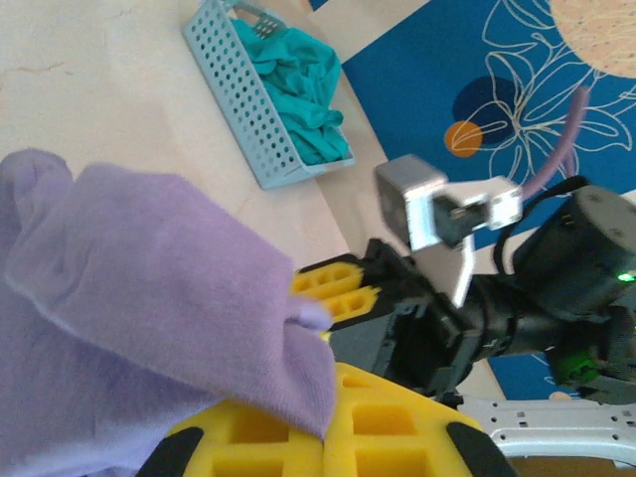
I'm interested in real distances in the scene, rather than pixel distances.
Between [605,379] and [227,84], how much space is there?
0.538m

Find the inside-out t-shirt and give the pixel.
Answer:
[149, 288]

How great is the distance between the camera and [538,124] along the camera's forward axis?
615 millimetres

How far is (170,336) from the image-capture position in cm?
7.5

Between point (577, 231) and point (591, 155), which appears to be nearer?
point (577, 231)

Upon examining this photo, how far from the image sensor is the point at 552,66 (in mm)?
590

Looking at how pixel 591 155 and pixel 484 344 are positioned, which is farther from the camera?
pixel 591 155

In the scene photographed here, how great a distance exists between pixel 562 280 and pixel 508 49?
536 mm

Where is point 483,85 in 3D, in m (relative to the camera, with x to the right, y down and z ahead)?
(0.270, -0.249, 0.635)

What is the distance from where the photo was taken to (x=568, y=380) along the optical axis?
0.254 metres

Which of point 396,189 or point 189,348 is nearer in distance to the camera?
point 189,348

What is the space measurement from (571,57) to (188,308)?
0.704 metres

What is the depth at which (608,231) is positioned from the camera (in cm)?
19.4

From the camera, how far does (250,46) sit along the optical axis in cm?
59.0

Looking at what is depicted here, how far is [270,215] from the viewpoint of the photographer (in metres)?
0.574

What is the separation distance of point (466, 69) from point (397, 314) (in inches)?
22.77

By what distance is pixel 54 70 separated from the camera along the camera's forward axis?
37.5 centimetres

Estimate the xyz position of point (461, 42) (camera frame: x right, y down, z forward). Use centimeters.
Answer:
(23.4, -32.0, 63.4)
